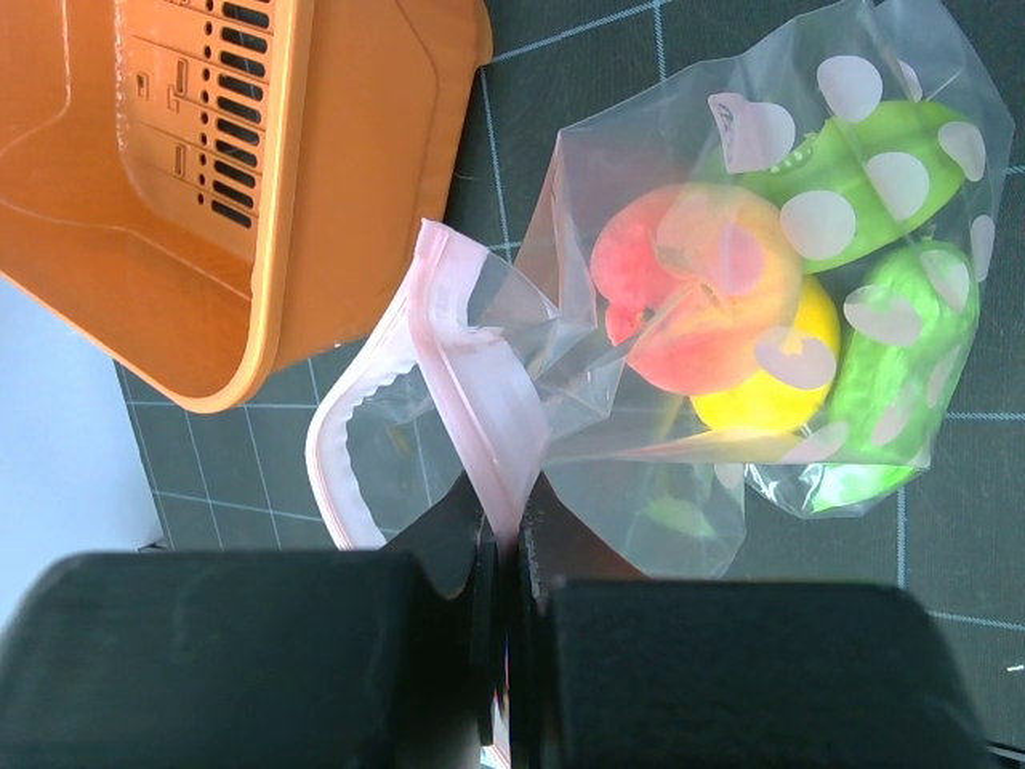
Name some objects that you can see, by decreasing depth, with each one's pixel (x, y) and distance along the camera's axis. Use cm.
1. orange plastic basket: [220, 196]; 49.3 cm
2. green toy pea pod: [849, 191]; 25.1 cm

